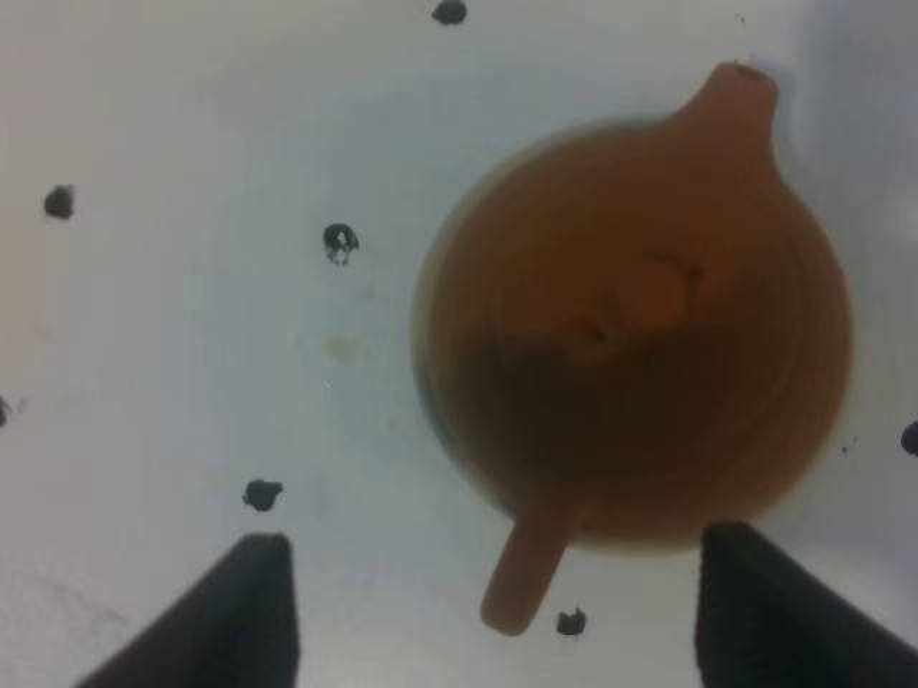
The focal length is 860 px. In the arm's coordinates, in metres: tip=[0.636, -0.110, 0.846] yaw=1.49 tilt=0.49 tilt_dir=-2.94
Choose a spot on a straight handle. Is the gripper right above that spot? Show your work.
Straight handle: at (525, 575)
Where the gripper would land: (517, 525)
Gap right in the picture ≈ 0.002 m
Gap up in the picture ≈ -0.009 m
Picture right, in the arm's axes = (cos(yaw), sin(yaw)) = (cos(1.49), sin(1.49)) = (0.081, 0.997)
Picture up, in the arm's axes = (-sin(yaw), cos(yaw)) = (-0.997, 0.081)
Move = gap right × picture right + gap up × picture up = 0.002 × (0.081, 0.997) + (-0.009) × (-0.997, 0.081) = (0.009, 0.001) m
New position = tip + move = (0.636, -0.110) + (0.009, 0.001) = (0.645, -0.109) m
Distance to move = √(0.009² + 0.001²) = 0.009 m
Lined up (within 0.02 m)? 0.009 < 0.02, so yes
